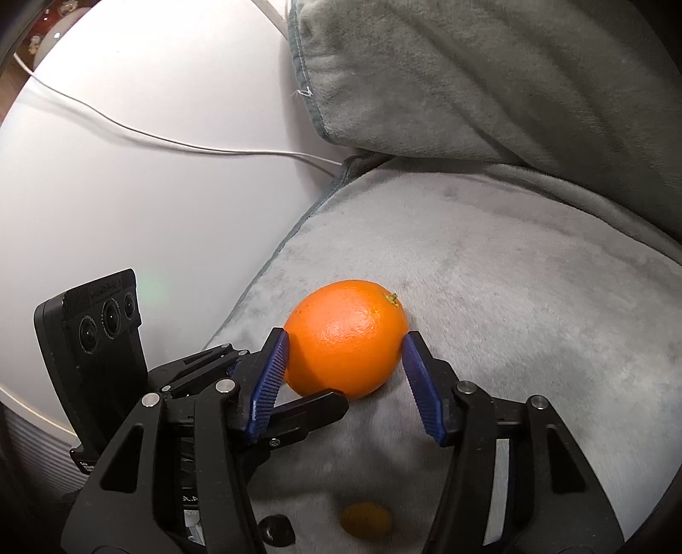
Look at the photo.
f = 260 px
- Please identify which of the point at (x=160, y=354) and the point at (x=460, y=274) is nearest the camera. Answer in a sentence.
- It's the point at (x=460, y=274).
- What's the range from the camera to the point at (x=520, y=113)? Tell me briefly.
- About 117 millimeters from the camera.
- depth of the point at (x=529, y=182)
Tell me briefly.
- About 154 millimeters.
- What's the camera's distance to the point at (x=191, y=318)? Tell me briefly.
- Maybe 260 millimeters.
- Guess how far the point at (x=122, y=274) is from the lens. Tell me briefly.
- 121 millimeters from the camera.
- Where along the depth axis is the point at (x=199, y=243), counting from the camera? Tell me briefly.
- Depth: 242 millimeters.
